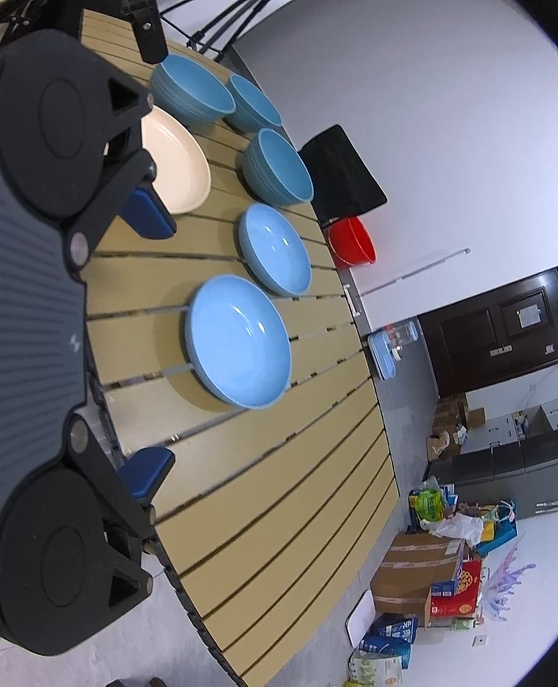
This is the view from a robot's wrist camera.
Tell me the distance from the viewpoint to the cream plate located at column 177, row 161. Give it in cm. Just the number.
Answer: 34.7
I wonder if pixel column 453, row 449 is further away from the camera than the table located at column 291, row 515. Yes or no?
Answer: yes
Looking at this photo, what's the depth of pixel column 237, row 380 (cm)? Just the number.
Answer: 33.0
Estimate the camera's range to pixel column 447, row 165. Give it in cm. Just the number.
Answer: 133.1
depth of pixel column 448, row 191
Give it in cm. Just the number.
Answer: 137.2
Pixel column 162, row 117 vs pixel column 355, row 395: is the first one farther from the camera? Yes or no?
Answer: no
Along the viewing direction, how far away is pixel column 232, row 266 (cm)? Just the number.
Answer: 38.5
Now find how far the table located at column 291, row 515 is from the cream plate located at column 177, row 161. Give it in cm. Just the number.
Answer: 45.4
